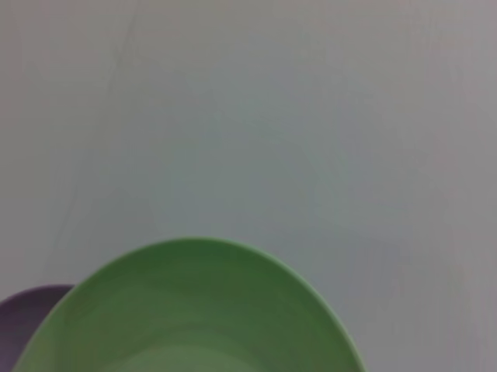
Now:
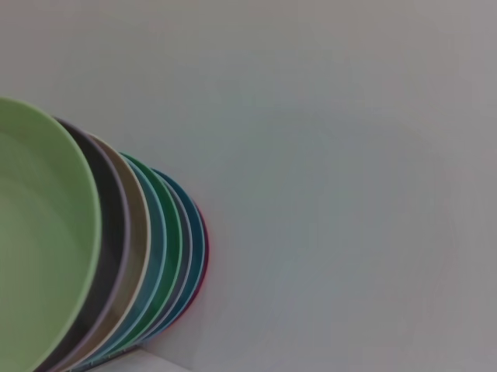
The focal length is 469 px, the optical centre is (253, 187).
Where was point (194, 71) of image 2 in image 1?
[203, 200]
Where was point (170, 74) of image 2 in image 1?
[180, 205]
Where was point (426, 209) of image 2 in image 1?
[443, 325]
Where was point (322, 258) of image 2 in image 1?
out of view
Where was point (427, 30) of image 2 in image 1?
[417, 153]
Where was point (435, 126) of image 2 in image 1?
[438, 242]
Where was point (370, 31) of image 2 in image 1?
[364, 156]
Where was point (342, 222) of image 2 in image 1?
[363, 344]
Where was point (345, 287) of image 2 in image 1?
out of view
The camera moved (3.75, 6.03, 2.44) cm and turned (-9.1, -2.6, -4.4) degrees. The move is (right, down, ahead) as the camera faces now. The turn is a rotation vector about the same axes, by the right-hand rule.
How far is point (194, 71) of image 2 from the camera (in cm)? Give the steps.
Same point in image 1: (203, 200)
Lens distortion: small
Without the rotation = (203, 200) rotated by (9.1, 2.6, 4.4) degrees = (226, 122)
Parallax in y = 122 - 71 = 51 px
Pixels from centre = 122 - 187 = -65 px
Depth = (focal length × move down - pixels from centre × move ahead) / parallax = (469 × 6.03 - (-65) × 2.44) / 51 = (2828.07 - (-158.6)) / 51 = 2986.67 / 51 = 58.6 cm
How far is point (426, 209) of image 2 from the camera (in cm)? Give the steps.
Same point in image 1: (443, 325)
Lens distortion: small
Without the rotation = (443, 325) rotated by (9.1, 2.6, 4.4) degrees = (453, 263)
Parallax in y = 263 - 209 = 54 px
Pixels from centre = 263 - 187 = 76 px
Depth = (focal length × move down - pixels from centre × move ahead) / parallax = (469 × 6.03 - 76 × 2.44) / 54 = (2828.07 - 185.44) / 54 = 2642.63 / 54 = 48.9 cm
